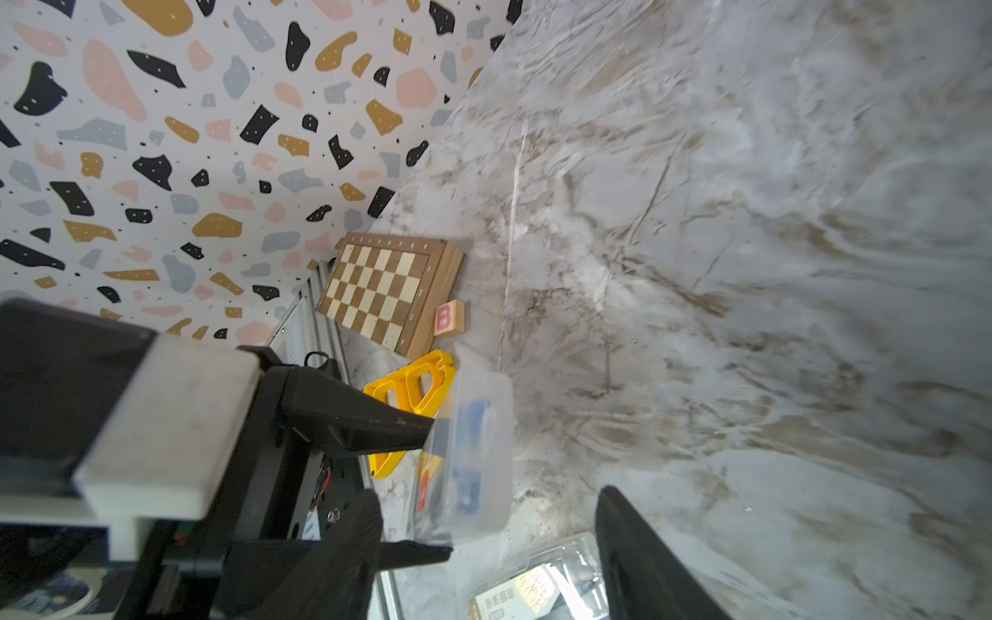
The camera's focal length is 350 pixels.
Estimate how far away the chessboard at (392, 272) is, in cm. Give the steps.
Actual size ≈ 11.9 cm
Edges: (370, 339), (405, 236)
Size in pixels = √((405 − 370)² + (339 − 236)²) = 109 px
Depth = focal length × actual size ÷ size in pixels = 350 × 11.9 ÷ 109 = 38.2 cm
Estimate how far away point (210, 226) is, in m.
0.52
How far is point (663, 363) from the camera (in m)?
0.23
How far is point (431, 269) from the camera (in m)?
0.36
